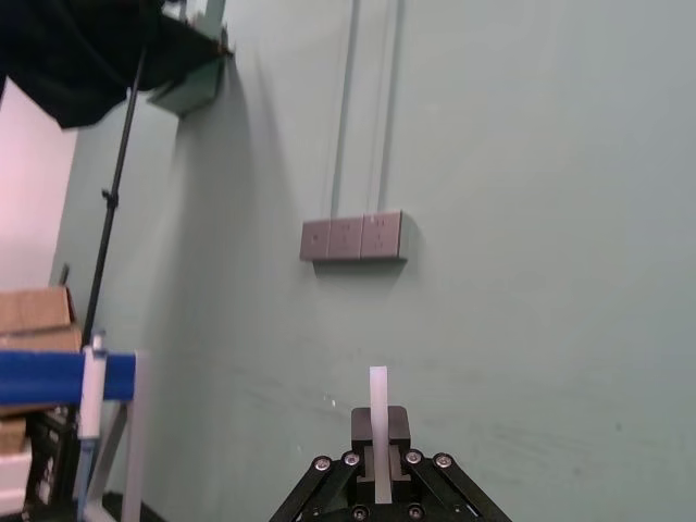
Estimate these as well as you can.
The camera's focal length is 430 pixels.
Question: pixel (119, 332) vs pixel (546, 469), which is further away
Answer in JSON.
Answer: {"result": "pixel (119, 332)"}

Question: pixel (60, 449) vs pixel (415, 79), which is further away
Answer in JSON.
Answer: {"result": "pixel (60, 449)"}

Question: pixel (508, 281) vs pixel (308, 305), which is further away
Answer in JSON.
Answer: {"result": "pixel (308, 305)"}

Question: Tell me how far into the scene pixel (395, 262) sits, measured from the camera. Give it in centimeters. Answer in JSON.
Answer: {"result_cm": 82.1}

